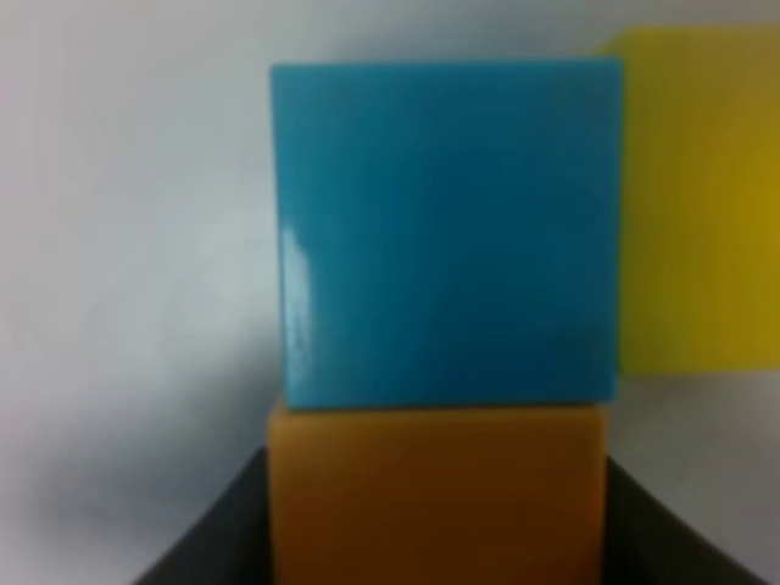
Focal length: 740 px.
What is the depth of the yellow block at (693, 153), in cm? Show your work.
Physical span ≈ 4.6 cm
Endpoints: (692, 27), (697, 370)
Apparent span = √((697 - 692)² + (370 - 27)²) = 343 px
Depth = focal length · physical span / apparent span = 740 · 4.6 / 343 = 9.9 cm
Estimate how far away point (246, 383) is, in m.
0.13
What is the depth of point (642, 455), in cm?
14.0
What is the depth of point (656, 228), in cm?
10.1
